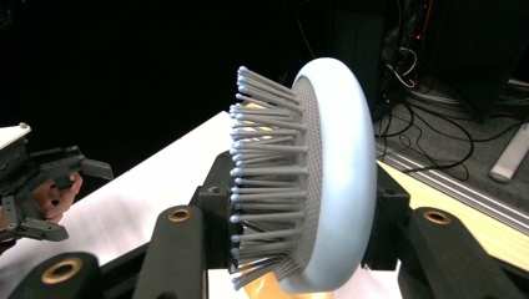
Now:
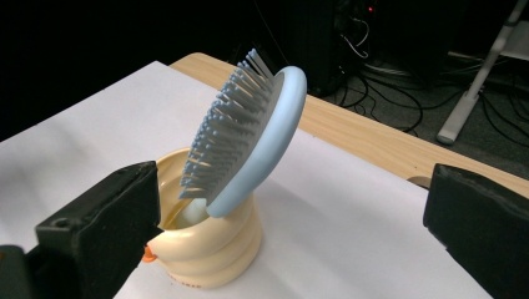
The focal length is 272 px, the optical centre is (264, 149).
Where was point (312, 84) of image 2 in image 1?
hidden
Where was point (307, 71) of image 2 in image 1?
hidden
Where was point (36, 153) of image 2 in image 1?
[130, 198]
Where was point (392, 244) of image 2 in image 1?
out of view
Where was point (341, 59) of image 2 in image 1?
[386, 87]
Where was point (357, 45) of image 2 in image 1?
[403, 74]
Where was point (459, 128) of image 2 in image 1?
[516, 165]
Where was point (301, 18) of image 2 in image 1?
[348, 49]
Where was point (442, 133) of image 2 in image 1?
[496, 170]
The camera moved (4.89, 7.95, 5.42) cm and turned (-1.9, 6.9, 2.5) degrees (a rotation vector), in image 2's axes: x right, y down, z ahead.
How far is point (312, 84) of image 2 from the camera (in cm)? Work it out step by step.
In image 1: hidden, so can't triangulate
Estimated depth ≈ 148.3 cm
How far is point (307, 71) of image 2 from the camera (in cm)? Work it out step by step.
In image 1: hidden, so can't triangulate
Estimated depth ≈ 144.1 cm
